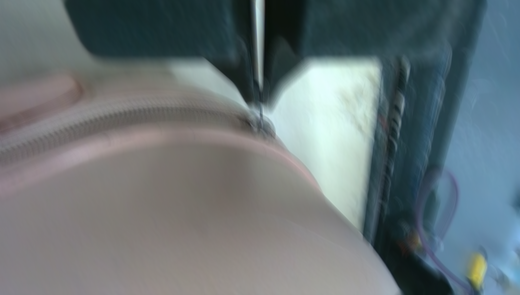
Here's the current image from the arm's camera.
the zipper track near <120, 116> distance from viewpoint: 10.4 centimetres.
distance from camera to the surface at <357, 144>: 36.7 centimetres.
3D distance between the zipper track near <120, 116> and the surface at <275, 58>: 6.5 centimetres.
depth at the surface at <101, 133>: 9.5 centimetres.
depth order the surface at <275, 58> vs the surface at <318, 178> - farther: The surface at <318, 178>.
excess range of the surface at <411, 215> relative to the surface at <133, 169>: 38.7 centimetres.
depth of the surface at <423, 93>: 36.6 centimetres.
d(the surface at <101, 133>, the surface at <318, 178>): 31.1 centimetres.
